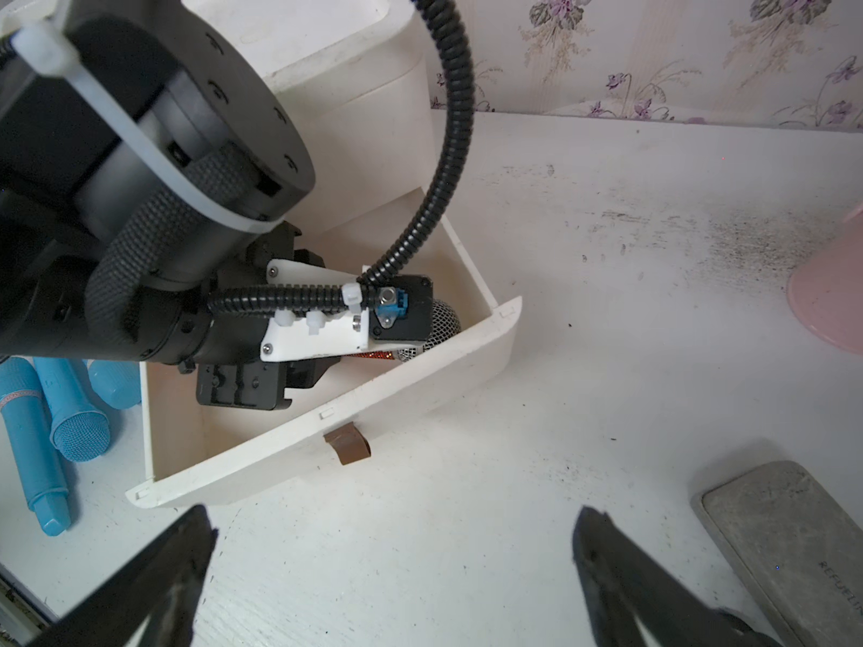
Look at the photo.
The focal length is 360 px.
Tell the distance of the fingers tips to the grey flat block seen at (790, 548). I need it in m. approx. 0.302 m
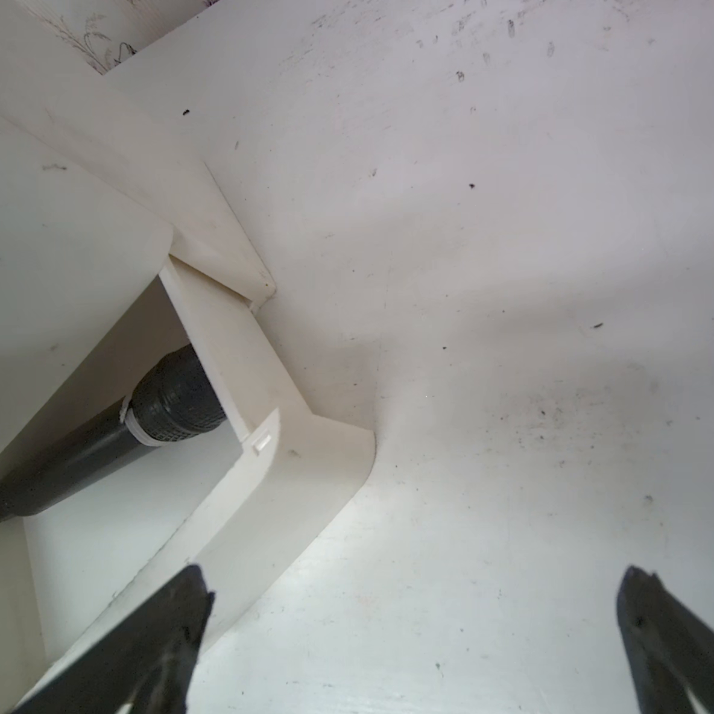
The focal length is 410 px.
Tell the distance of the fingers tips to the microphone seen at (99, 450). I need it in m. approx. 0.229 m
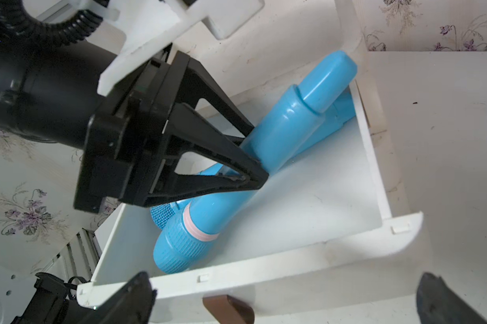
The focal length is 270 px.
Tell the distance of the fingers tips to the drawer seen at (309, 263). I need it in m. approx. 0.054 m
